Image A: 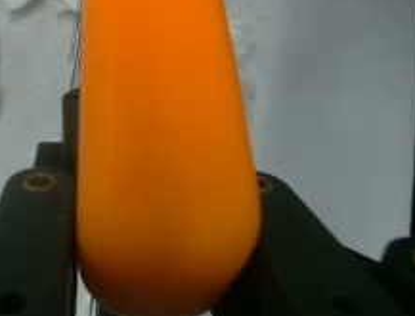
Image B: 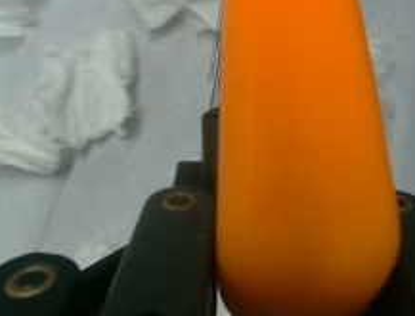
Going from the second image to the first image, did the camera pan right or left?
Right.
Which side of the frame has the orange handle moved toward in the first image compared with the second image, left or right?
Left.
